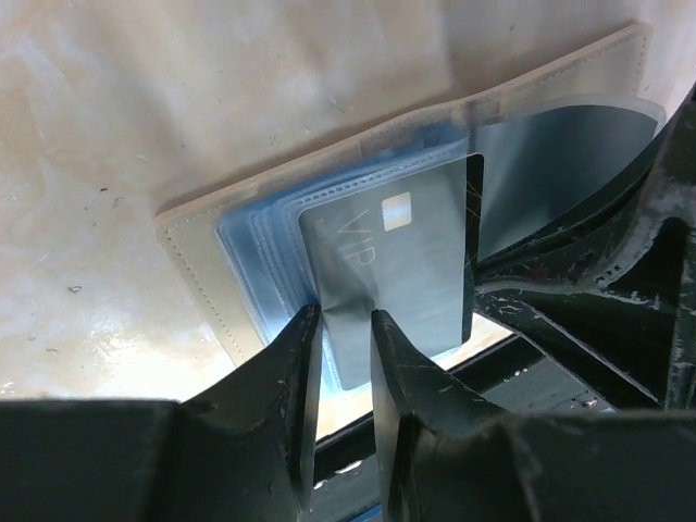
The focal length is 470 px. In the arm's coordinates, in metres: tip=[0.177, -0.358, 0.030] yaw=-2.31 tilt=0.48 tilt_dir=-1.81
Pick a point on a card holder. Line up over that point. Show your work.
Card holder: at (196, 256)
Spot straight below the gripper: (341, 318)
Error right in the image ≈ -0.038 m
Error up in the image ≈ 0.027 m
Image right, in the arm's axes = (cos(yaw), sin(yaw)) = (cos(-2.31), sin(-2.31)) = (-0.674, -0.739)
Image up, in the arm's axes = (-sin(yaw), cos(yaw)) = (0.739, -0.674)
Move = error right × image right + error up × image up = -0.038 × (-0.674, -0.739) + 0.027 × (0.739, -0.674) = (0.046, 0.010) m
Target = tip + move = (0.177, -0.358) + (0.046, 0.010) = (0.223, -0.348) m
Length of the move = √(0.046² + 0.010²) = 0.047 m
Lined up before the move (within 0.02 m)? 0.047 ≥ 0.02, so no
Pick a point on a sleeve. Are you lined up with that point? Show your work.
Sleeve: at (256, 256)
Spot straight below the gripper: (341, 318)
Error right in the image ≈ -0.022 m
Error up in the image ≈ 0.024 m
Image right, in the arm's axes = (cos(yaw), sin(yaw)) = (cos(-2.31), sin(-2.31)) = (-0.674, -0.739)
Image up, in the arm's axes = (-sin(yaw), cos(yaw)) = (0.739, -0.674)
Move = error right × image right + error up × image up = -0.022 × (-0.674, -0.739) + 0.024 × (0.739, -0.674) = (0.033, 0.000) m
Target = tip + move = (0.177, -0.358) + (0.033, 0.000) = (0.210, -0.358) m
Length of the move = √(0.033² + 0.000²) = 0.033 m
Lined up (within 0.02 m)? 0.033 ≥ 0.02, so no
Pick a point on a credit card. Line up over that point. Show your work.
Credit card: at (396, 272)
Spot straight below the gripper: (341, 318)
Error right in the image ≈ 0.018 m
Error up in the image ≈ 0.014 m
Image right, in the arm's axes = (cos(yaw), sin(yaw)) = (cos(-2.31), sin(-2.31)) = (-0.674, -0.739)
Image up, in the arm's axes = (-sin(yaw), cos(yaw)) = (0.739, -0.674)
Move = error right × image right + error up × image up = 0.018 × (-0.674, -0.739) + 0.014 × (0.739, -0.674) = (-0.002, -0.023) m
Target = tip + move = (0.177, -0.358) + (-0.002, -0.023) = (0.175, -0.381) m
Length of the move = √((-0.002)² + (-0.023)²) = 0.023 m
Lined up before the move (within 0.02 m)? 0.023 ≥ 0.02, so no
